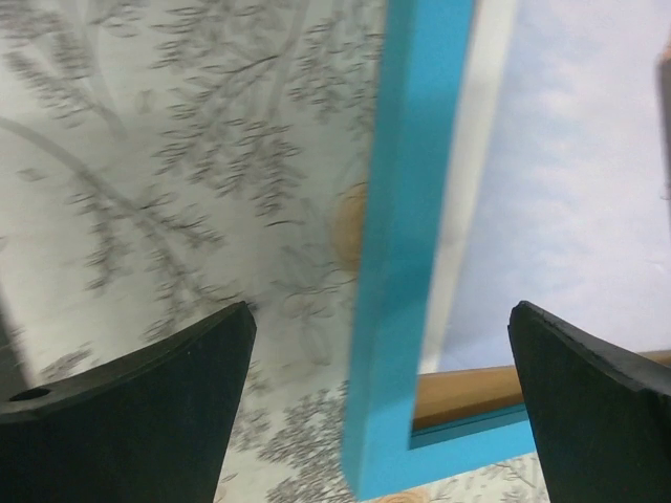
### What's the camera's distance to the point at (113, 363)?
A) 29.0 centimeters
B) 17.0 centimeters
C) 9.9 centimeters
C) 9.9 centimeters

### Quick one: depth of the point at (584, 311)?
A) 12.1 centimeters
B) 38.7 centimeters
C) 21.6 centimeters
C) 21.6 centimeters

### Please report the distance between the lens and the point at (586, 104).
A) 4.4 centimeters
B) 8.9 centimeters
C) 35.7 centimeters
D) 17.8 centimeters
D) 17.8 centimeters

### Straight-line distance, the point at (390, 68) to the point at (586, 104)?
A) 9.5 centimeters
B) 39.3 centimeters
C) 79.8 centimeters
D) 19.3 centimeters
A) 9.5 centimeters

